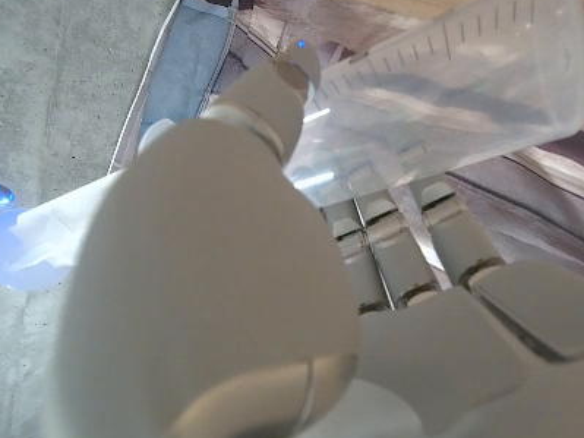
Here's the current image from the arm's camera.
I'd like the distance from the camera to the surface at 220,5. 79.9 cm.
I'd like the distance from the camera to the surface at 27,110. 79.8 cm.
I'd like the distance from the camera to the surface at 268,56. 72.1 cm.
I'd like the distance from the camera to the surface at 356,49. 56.3 cm.
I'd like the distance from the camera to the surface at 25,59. 76.5 cm.
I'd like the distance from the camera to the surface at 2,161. 80.7 cm.
